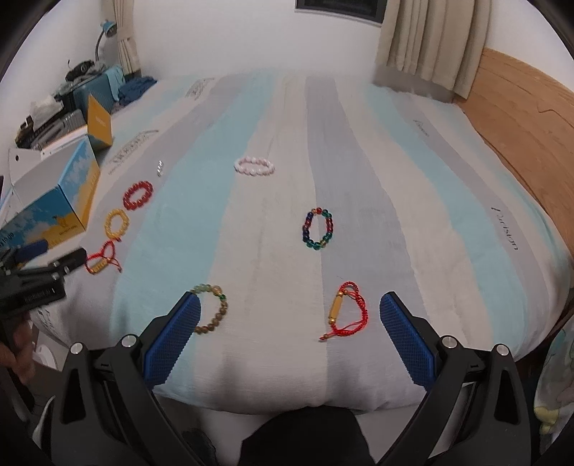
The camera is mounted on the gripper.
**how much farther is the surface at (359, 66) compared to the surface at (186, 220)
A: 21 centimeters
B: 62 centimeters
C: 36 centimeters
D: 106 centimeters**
B: 62 centimeters

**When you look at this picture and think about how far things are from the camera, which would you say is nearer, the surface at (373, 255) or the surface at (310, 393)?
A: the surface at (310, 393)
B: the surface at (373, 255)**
A: the surface at (310, 393)

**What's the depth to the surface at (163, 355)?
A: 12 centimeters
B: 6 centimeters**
B: 6 centimeters

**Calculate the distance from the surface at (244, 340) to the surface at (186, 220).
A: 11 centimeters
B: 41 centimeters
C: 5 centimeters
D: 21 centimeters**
D: 21 centimeters

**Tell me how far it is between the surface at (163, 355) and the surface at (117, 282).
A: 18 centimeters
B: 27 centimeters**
B: 27 centimeters

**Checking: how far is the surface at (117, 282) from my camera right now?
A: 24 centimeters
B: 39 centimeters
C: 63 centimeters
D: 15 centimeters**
A: 24 centimeters

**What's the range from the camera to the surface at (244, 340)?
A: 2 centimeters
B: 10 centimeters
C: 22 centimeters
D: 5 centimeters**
C: 22 centimeters

